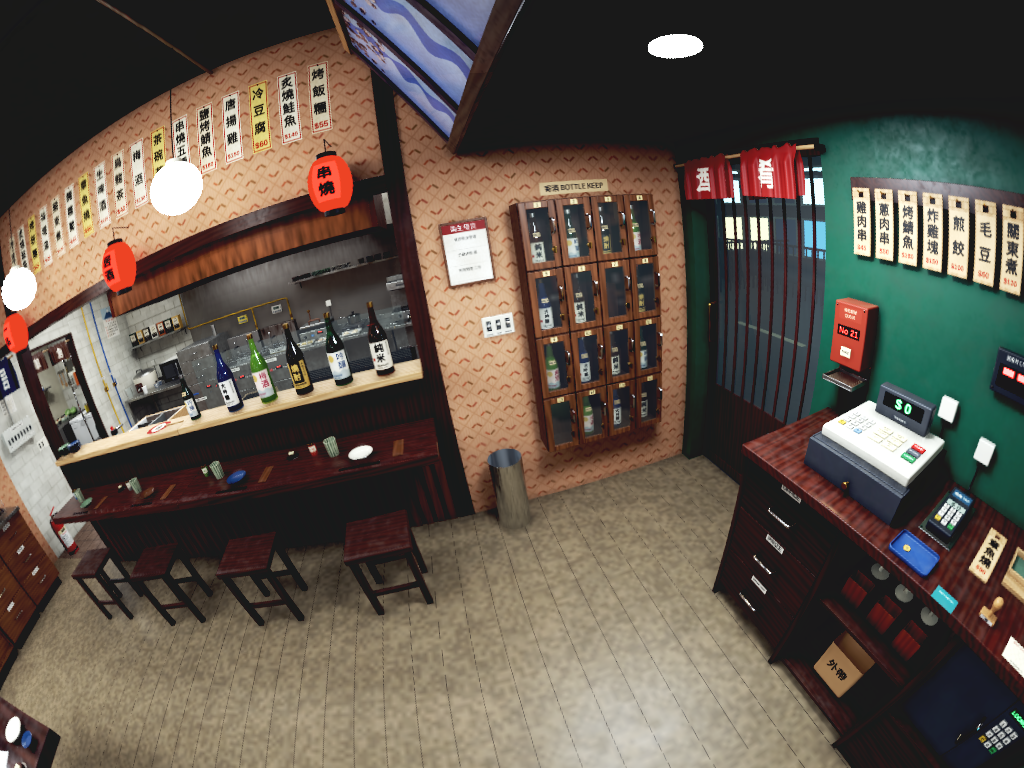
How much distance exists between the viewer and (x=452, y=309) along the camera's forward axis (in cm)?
204.8

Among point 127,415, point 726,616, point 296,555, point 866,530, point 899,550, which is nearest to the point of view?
point 899,550

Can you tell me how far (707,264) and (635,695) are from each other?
7.674 ft

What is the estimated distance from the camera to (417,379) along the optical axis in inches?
84.15

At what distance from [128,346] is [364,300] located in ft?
12.762

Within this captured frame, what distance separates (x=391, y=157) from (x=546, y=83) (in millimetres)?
1027

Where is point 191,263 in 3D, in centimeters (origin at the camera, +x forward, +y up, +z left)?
(168.0, 69.0, 183.5)

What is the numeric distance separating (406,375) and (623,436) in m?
1.474

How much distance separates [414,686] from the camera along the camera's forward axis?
1.390 m

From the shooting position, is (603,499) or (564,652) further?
(603,499)

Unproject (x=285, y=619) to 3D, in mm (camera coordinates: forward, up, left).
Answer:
(1739, -1350, 1299)

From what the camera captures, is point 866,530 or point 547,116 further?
point 547,116

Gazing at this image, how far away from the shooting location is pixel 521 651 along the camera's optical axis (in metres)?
1.538

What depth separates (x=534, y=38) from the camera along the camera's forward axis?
65.9cm

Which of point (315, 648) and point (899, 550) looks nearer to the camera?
point (899, 550)

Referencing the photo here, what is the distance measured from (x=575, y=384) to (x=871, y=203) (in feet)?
5.596

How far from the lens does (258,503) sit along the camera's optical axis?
2.154m

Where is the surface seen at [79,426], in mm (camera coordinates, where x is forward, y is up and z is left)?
(3527, -668, 6798)

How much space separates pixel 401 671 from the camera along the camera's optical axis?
1.467 metres

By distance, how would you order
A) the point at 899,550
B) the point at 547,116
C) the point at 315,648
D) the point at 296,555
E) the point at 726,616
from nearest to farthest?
the point at 899,550, the point at 547,116, the point at 726,616, the point at 315,648, the point at 296,555

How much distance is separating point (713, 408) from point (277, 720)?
10.352 feet

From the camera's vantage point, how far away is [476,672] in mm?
1452

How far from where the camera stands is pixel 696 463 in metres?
2.627
